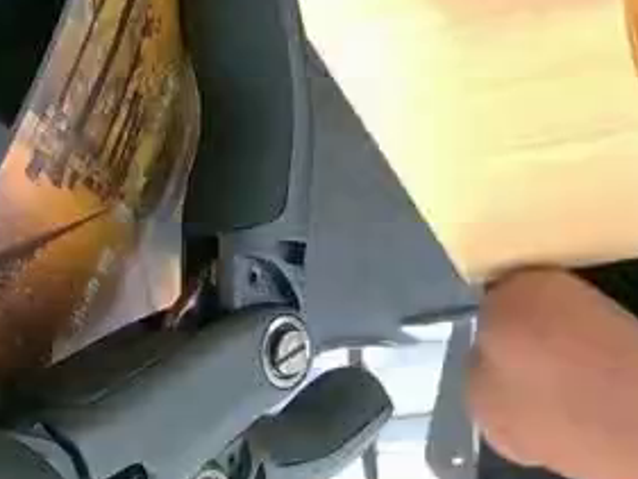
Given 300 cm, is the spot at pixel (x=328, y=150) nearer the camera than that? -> Yes
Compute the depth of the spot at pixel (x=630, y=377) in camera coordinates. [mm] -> Approx. 643 mm
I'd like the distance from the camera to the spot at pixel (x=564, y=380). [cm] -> Approx. 64.4 cm
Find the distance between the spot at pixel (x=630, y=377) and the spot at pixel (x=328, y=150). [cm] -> Approx. 169.7 cm
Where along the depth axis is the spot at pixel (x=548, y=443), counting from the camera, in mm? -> Approx. 662 mm
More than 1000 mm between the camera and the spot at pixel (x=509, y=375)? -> No
